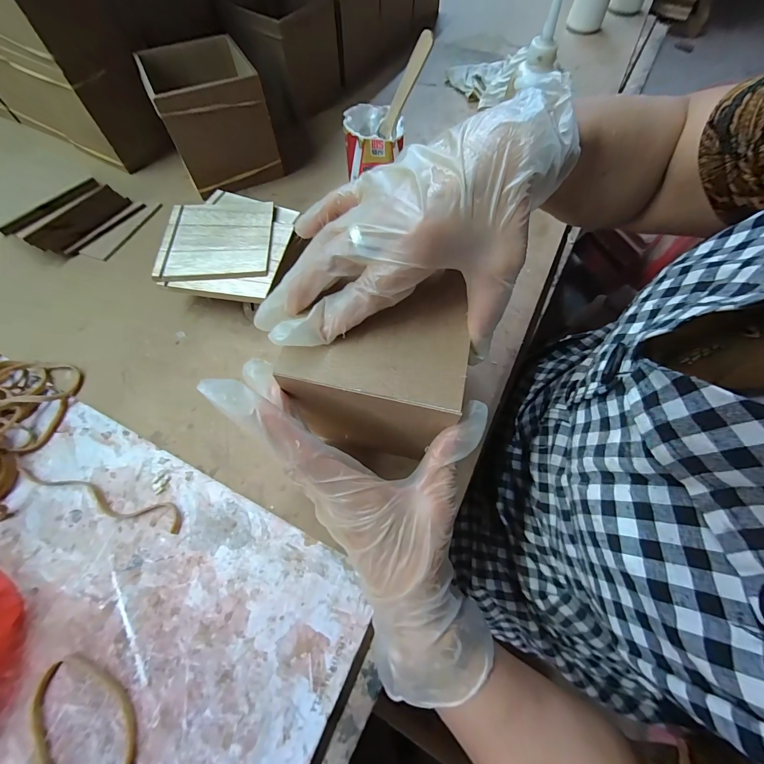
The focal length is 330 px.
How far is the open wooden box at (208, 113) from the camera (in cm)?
40.6
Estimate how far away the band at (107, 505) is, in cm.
26.3
